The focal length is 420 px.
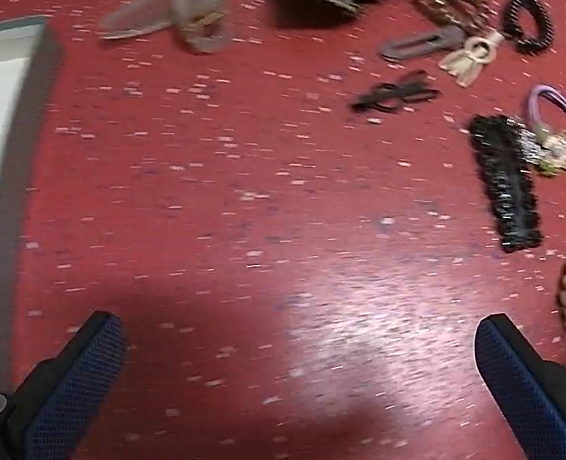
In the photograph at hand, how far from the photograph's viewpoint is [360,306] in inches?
7.54

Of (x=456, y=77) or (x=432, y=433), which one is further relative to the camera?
(x=456, y=77)

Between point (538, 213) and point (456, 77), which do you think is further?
point (456, 77)

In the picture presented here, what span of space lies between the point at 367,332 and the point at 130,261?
0.118m

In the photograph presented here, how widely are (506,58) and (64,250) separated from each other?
0.294 m

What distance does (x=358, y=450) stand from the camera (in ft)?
0.567

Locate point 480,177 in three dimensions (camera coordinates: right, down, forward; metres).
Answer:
(0.108, -0.027, 0.211)

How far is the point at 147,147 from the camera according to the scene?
213 millimetres

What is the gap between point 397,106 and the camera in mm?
220

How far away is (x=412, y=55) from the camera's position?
231 millimetres

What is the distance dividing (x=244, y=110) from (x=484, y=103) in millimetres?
143

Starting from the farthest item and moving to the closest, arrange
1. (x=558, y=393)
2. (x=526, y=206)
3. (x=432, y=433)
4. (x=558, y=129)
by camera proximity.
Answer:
1. (x=558, y=129)
2. (x=526, y=206)
3. (x=432, y=433)
4. (x=558, y=393)

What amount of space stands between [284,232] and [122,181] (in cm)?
8.9

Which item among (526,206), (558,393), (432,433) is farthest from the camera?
(526,206)

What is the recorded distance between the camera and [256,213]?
204 mm

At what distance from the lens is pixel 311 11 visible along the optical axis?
24.1 centimetres

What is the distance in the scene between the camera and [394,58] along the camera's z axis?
0.757 ft

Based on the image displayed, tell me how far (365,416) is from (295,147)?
0.137 meters

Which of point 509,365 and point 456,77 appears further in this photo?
point 456,77

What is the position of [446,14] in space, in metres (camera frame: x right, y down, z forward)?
(0.106, -0.138, 0.232)

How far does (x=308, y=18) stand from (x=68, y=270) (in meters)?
0.203

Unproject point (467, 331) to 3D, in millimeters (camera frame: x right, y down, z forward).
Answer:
(89, 51, 188)

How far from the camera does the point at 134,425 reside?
17.4cm
